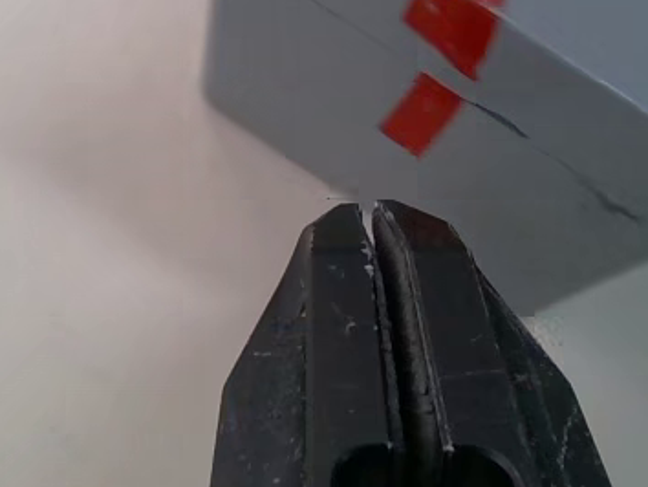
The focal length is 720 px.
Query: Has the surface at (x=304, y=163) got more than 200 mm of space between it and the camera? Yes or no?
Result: No
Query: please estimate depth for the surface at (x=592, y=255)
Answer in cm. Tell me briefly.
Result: The camera is separated from the surface at (x=592, y=255) by 10.5 cm.
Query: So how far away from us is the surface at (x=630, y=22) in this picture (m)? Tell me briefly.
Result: The surface at (x=630, y=22) sits 0.084 m from the camera.
